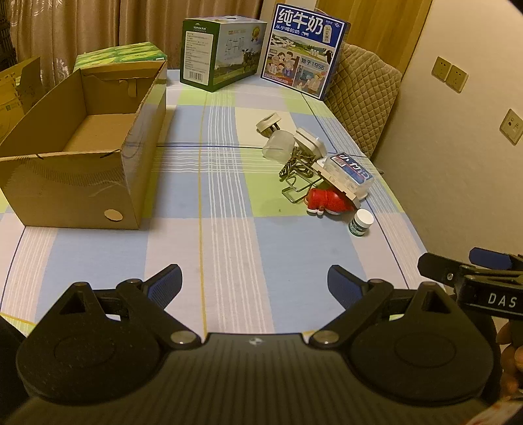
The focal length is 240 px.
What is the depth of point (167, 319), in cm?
6.7
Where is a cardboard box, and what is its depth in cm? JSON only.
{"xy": [77, 160], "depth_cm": 19.5}
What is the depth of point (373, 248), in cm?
34.6
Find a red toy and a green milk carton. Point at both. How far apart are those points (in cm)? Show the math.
Red toy: pixel (331, 201), depth ≈ 35.4 cm
Green milk carton: pixel (220, 49), depth ≈ 52.5 cm
Difference across the image ≈ 44.4 cm
Depth difference = 52.5 - 35.4 = 17.1 cm
Straight-line distance = sqrt(difference across the image^2 + depth difference^2) = sqrt(44.4^2 + 17.1^2) = 47.6 cm
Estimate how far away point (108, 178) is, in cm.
22.4
